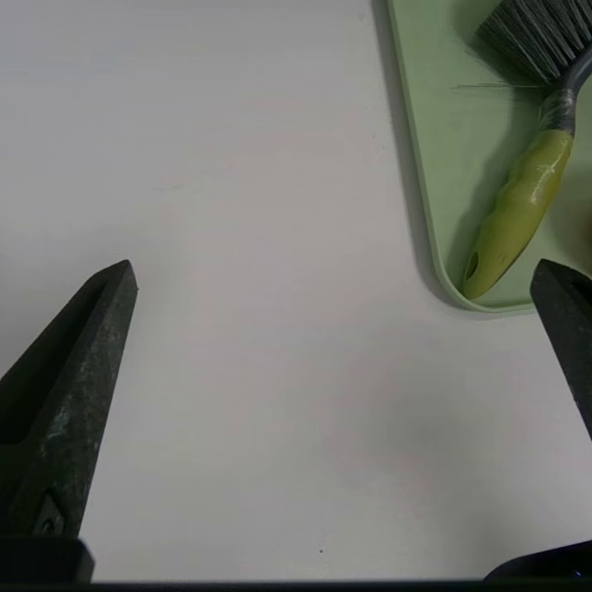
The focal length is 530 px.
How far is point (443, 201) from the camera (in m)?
0.330
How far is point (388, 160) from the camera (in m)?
0.330
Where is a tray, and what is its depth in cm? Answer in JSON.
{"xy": [473, 124], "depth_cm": 34.3}
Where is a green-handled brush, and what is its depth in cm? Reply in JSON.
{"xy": [552, 35], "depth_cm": 32.4}
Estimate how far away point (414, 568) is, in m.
0.295
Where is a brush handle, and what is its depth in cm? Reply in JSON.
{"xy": [534, 178], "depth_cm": 31.2}
